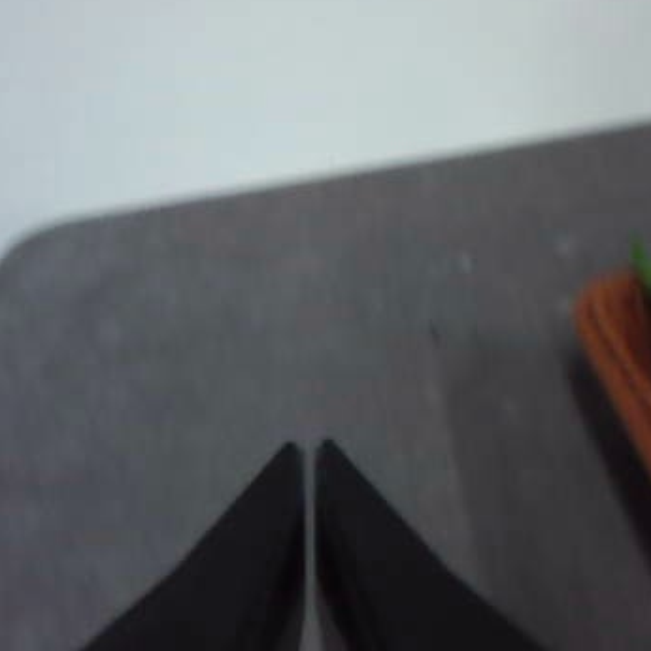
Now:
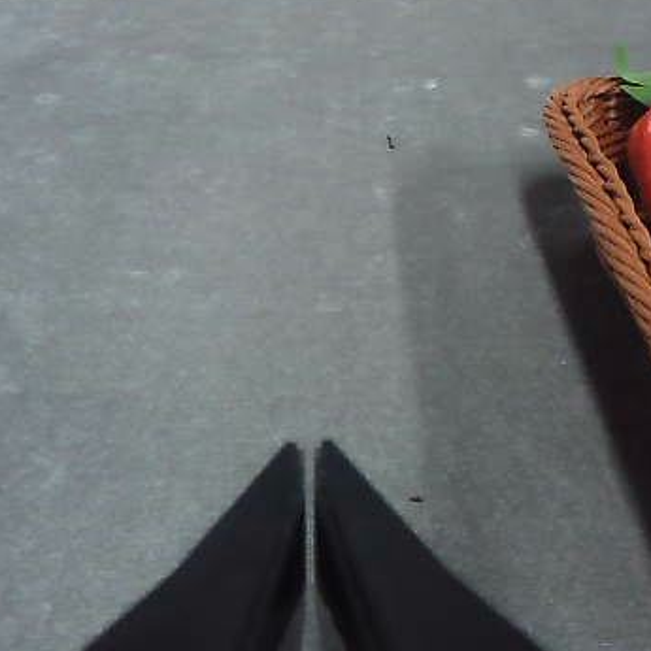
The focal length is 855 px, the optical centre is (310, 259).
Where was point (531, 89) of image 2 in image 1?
[562, 257]
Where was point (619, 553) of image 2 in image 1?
out of view
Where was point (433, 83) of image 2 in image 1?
[467, 262]
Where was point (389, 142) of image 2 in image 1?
[432, 334]
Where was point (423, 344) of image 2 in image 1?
[491, 564]
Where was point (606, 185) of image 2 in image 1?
[640, 399]
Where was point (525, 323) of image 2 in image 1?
[589, 529]
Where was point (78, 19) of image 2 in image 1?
[131, 236]
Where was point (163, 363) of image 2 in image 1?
hidden
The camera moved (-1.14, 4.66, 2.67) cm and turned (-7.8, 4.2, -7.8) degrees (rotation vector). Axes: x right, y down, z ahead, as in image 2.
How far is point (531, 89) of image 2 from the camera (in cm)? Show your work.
In image 1: (562, 257)
Lens distortion: small
Without the rotation = (562, 257) rotated by (7.8, -4.2, 7.8) degrees = (503, 171)
Parallax in y = 171 - 89 = 82 px
Pixels from centre = 171 - 259 = -88 px
Depth = (focal length * move down - pixels from centre * move ahead) / parallax = (855 * 4.66 - (-88) * 2.67) / 82 = (3984.3 - (-234.96)) / 82 = 4219.26 / 82 = 51.5 cm
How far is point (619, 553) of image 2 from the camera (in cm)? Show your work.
In image 1: out of view, so can't triangulate
Depth by eye: about 24.7 cm
